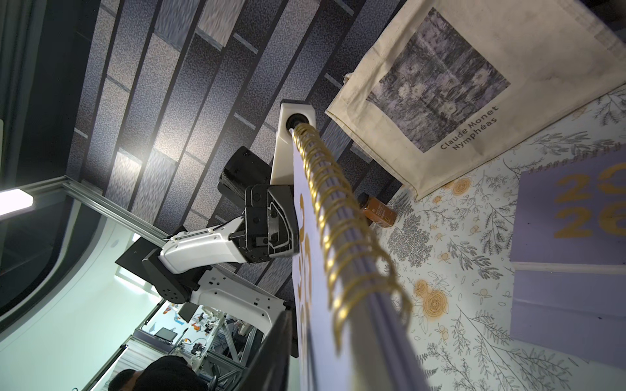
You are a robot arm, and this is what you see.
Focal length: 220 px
What's the z-distance of point (573, 247) from the camera (centimeters)? Number only.

23.3

How far away does point (156, 284) sit from the point where this was shot (centimeters)? Number only.

41.9

What's the 3D distance point (156, 284) to point (124, 42) (centimeters)? Number only.

61.3

What's the camera's distance to point (534, 313) (centimeters)? Number only.

23.7

depth of point (182, 148)
Give it in centimeters. Number only.

69.1

How much is the distance from point (325, 61) to point (573, 247) (centimeters)? Number only.

60.0

